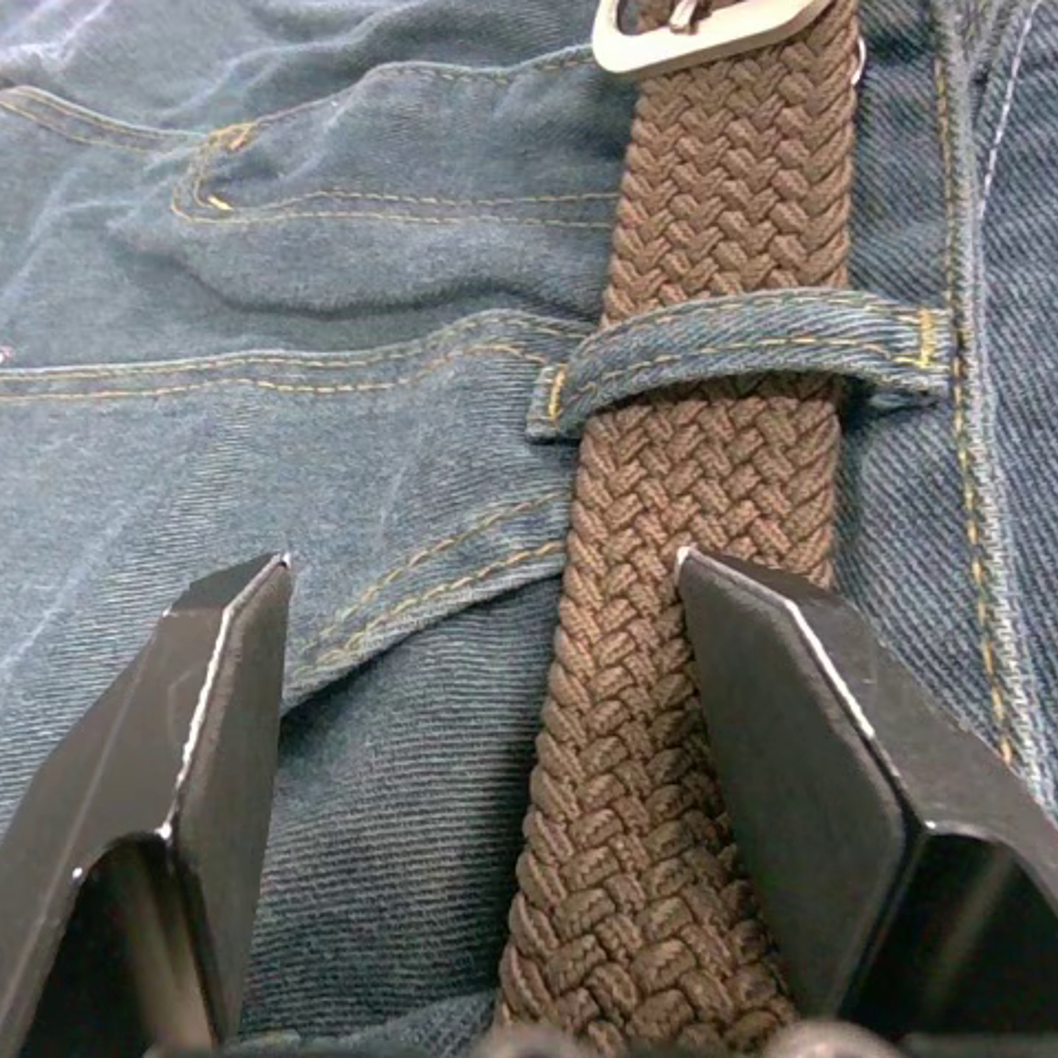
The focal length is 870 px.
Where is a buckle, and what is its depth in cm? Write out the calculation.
Pixel: (695, 38)
Edge pixels: (591, 37), (787, 37)
Span in pixels = 787 − 591 = 196 px
Actual span ≈ 3.1 cm
Depth = focal length × actual span ÷ span in pixels = 870 × 3.1 ÷ 196 = 13.8 cm
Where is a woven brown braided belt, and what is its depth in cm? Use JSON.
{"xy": [635, 942], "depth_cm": 7.7}
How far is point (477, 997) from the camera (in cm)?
9.1
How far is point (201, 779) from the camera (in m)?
0.06
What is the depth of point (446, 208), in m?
0.16
